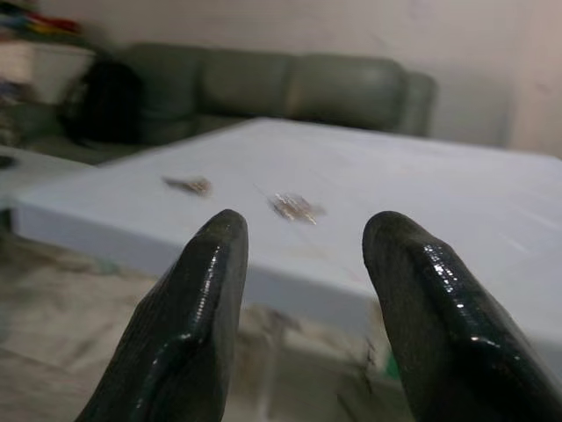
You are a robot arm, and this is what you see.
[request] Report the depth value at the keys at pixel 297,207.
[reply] Approx. 40.9 centimetres.
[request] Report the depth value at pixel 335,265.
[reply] Approx. 29.4 centimetres.
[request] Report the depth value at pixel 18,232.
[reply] Approx. 36.3 centimetres.
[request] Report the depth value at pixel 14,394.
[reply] Approx. 88.6 centimetres.
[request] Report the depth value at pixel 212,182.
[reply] Approx. 47.3 centimetres.
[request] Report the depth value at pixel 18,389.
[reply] Approx. 89.9 centimetres.
